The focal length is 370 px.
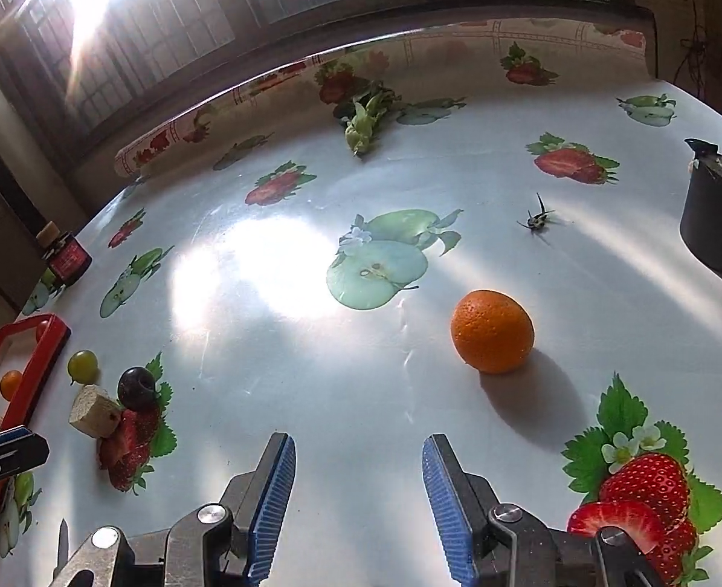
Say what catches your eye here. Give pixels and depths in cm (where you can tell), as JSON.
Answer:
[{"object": "dimpled round orange", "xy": [492, 331], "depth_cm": 13.7}, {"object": "dark cylindrical pot", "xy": [721, 222]}]

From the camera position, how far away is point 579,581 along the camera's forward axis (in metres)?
0.050

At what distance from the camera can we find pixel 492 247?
0.206 m

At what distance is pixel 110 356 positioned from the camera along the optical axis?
250mm

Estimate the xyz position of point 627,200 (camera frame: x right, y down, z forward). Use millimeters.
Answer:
(184, -72, 205)

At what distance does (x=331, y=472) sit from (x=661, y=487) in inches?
5.41

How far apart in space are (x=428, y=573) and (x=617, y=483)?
79mm

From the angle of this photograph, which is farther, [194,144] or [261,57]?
[261,57]

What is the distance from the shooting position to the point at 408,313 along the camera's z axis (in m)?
0.190

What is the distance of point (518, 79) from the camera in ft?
1.350

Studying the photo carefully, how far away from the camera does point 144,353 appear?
236 millimetres

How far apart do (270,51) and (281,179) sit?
3.683ft

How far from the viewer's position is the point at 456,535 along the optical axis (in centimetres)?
7.0

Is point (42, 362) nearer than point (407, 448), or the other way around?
point (407, 448)

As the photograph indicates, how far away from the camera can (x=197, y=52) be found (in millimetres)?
1319

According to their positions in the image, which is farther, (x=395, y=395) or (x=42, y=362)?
(x=42, y=362)

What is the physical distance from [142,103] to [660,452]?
2.000 metres

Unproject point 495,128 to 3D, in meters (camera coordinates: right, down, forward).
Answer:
(0.128, -0.164, 0.321)
